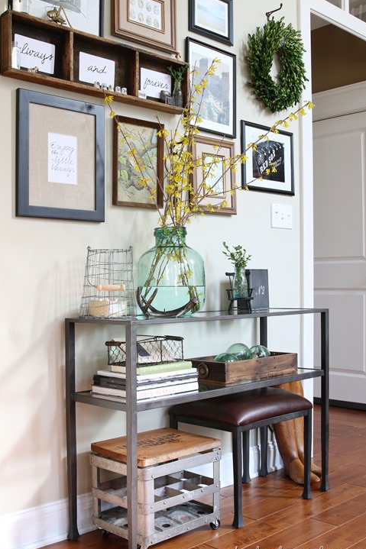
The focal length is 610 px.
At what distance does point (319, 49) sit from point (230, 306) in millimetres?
2433

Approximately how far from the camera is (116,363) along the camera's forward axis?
2.07m

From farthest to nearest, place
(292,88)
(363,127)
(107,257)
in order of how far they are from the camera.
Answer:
1. (363,127)
2. (292,88)
3. (107,257)

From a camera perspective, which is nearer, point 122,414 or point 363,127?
point 122,414

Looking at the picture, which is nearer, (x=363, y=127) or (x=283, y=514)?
(x=283, y=514)

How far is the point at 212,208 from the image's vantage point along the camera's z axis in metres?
2.60

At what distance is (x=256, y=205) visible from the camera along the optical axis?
2.88 meters

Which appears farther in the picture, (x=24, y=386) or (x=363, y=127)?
(x=363, y=127)

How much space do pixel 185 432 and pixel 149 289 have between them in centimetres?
57

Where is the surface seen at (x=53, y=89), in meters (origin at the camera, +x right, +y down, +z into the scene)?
(-0.45, -0.64, 2.12)

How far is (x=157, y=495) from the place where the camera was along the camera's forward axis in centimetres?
213

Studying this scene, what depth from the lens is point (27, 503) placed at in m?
2.03

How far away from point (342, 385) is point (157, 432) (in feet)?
7.51

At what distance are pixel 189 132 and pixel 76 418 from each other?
1.18 meters

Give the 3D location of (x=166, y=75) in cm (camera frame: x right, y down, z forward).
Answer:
(-6, -79, 245)

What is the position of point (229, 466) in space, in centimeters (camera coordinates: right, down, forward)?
(20, 84, 266)

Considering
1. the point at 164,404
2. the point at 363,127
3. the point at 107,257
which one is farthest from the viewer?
the point at 363,127

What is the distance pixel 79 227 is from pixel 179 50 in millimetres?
912

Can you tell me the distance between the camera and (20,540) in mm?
1992

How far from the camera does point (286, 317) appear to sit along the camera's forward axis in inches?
119

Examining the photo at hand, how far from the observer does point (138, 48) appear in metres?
2.36

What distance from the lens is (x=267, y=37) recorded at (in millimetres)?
2803

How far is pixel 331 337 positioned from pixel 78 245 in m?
2.63
